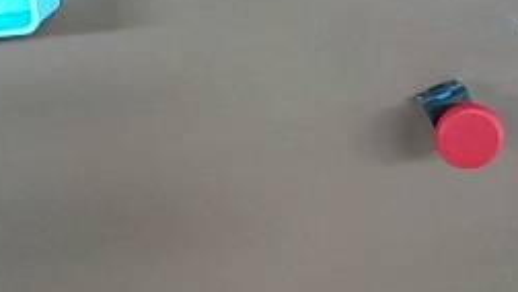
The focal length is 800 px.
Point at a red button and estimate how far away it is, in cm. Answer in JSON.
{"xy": [467, 134], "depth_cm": 45.3}
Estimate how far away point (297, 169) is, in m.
0.541
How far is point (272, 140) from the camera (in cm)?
53.9
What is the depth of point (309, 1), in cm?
52.4
